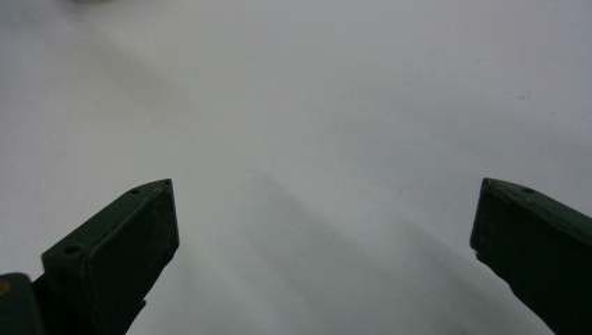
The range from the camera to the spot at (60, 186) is 161 mm.
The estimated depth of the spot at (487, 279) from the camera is 108 mm.
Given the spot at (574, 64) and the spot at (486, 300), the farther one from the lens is the spot at (574, 64).
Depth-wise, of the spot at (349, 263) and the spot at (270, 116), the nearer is the spot at (349, 263).
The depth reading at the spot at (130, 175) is 158 mm.
